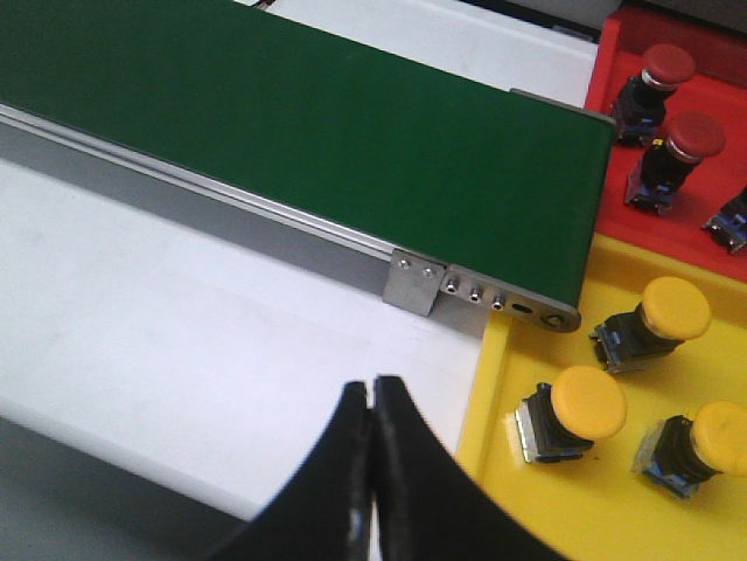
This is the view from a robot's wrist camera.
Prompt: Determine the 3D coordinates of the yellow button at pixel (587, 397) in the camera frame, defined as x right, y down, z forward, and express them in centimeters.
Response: (11.0, 6.6, 29.3)

